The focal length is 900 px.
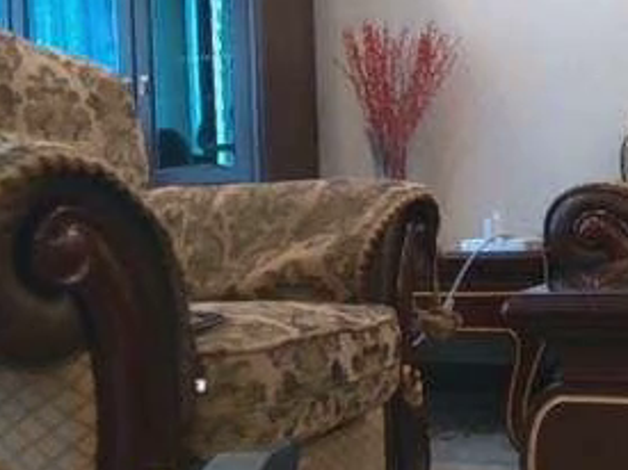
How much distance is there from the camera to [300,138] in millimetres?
3192

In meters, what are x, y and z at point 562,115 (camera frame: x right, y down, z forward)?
(0.830, -0.399, 2.917)

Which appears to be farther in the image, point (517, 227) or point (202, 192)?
point (517, 227)

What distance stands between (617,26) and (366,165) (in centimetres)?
95.7

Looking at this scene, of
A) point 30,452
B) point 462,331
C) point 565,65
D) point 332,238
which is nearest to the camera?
point 30,452

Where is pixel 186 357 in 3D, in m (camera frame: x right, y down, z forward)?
(-0.139, 0.139, 1.054)

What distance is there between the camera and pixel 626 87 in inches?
111.21

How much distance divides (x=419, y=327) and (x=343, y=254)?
338mm

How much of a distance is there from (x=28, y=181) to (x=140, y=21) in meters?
2.443

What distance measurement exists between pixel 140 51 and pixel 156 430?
2347mm

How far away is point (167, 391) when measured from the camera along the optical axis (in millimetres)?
1029

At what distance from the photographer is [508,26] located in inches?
118.26

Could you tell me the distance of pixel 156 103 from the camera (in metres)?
3.156

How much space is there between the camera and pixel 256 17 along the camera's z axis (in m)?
2.998

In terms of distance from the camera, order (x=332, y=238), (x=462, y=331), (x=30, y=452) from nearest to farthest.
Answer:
(x=30, y=452)
(x=332, y=238)
(x=462, y=331)

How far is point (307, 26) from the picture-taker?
326.5cm

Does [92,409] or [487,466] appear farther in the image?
[487,466]

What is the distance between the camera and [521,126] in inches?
117.30

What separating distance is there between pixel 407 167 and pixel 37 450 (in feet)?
7.522

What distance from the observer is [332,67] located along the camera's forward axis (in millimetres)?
3306

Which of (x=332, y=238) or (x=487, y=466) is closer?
(x=332, y=238)

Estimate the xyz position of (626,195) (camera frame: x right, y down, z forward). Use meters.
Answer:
(0.717, -0.092, 1.984)

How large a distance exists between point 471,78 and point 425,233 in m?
1.452
